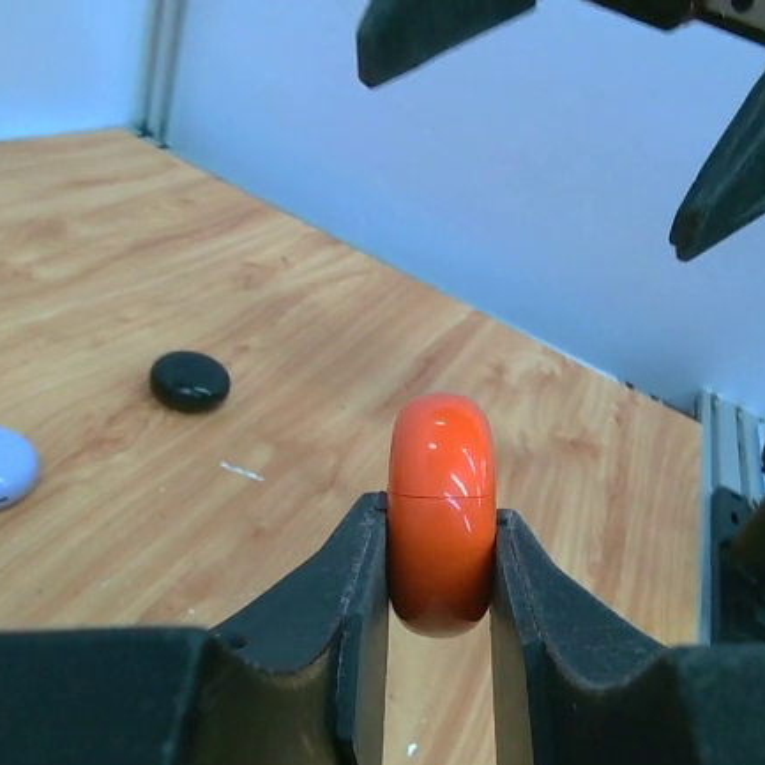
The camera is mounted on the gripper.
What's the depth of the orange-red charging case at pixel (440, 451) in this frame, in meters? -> Depth: 0.124 meters.
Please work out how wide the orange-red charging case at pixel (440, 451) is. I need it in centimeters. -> Something like 1.9 centimeters.
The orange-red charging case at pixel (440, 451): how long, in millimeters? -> It comes to about 45 millimeters.
